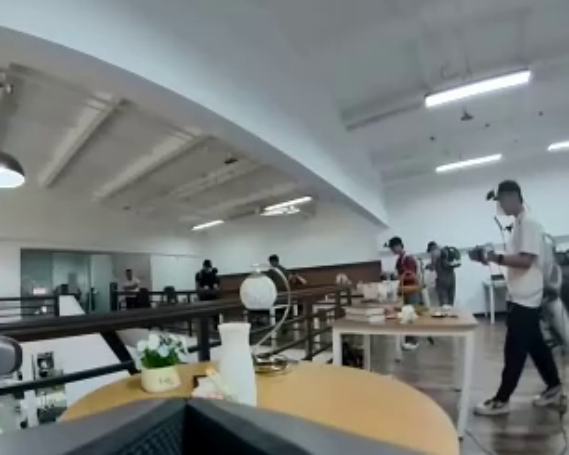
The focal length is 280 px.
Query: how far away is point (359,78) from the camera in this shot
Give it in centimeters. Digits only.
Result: 353.8
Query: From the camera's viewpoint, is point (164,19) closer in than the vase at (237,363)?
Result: no
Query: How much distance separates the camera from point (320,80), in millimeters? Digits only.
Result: 3487
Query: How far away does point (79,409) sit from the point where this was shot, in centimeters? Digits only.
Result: 48.0
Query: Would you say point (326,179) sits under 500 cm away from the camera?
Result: yes
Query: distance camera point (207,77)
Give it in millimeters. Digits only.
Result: 1611
